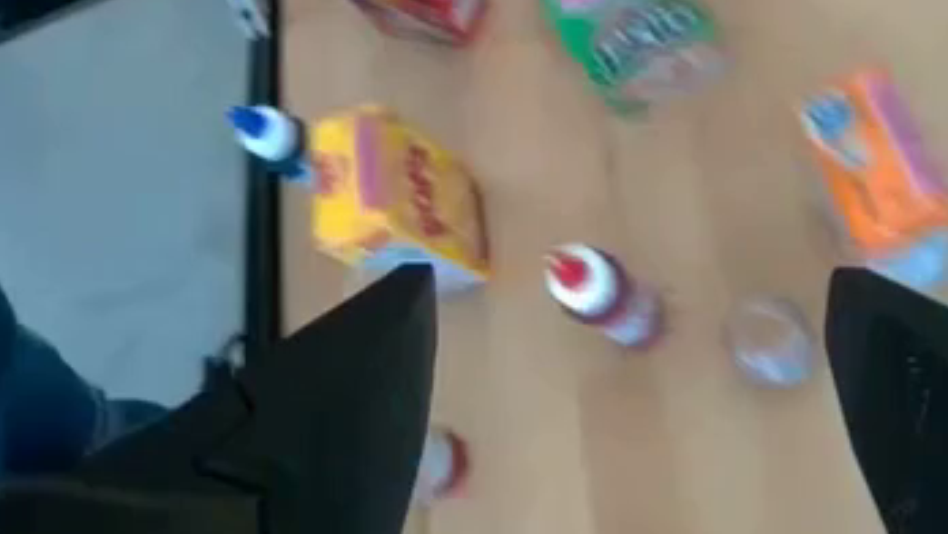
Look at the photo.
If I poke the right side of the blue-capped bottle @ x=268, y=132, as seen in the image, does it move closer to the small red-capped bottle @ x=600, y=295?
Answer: No.
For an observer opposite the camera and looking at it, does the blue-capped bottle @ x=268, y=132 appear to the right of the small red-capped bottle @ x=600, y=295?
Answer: Yes.
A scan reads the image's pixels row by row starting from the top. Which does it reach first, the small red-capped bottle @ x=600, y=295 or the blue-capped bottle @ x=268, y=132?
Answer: The blue-capped bottle.
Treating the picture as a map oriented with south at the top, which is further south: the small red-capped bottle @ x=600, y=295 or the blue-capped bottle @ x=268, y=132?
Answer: The blue-capped bottle.
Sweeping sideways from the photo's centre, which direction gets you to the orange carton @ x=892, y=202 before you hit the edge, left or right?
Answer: Right.
